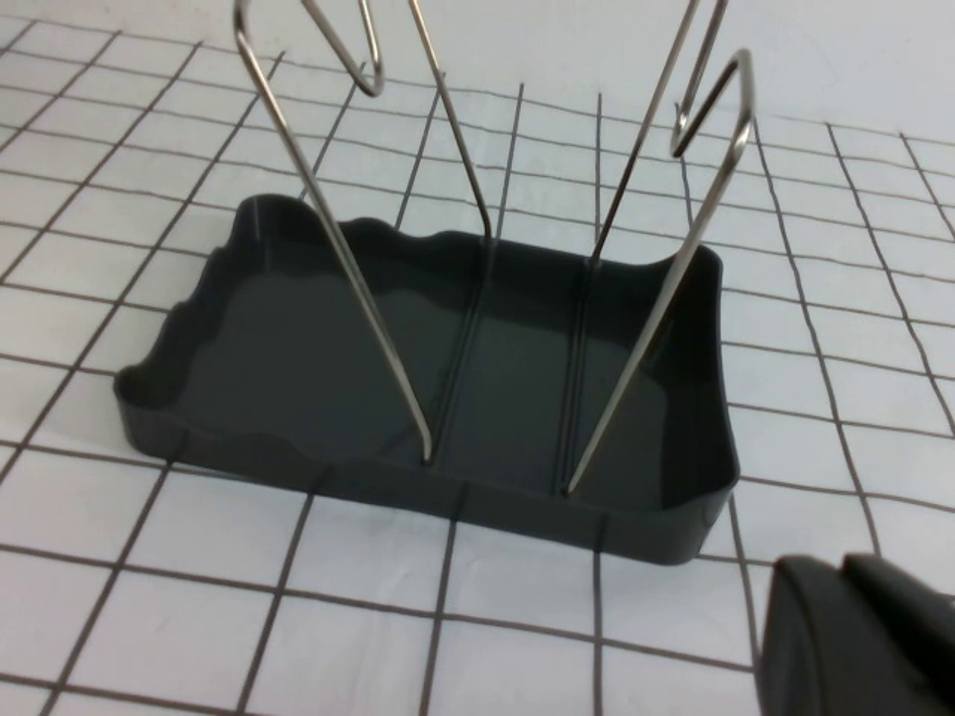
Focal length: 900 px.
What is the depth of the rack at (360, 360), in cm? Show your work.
Real size ≈ 22.9 cm
Edge pixels: (210, 260), (718, 282)
Apparent size = √((718 - 210)² + (282 - 260)²) = 508 px
Depth = focal length · real size / apparent size = 900 · 22.9 / 508 = 40.6 cm
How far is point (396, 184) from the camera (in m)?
0.486
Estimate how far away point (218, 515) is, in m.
0.315
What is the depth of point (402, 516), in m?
0.325
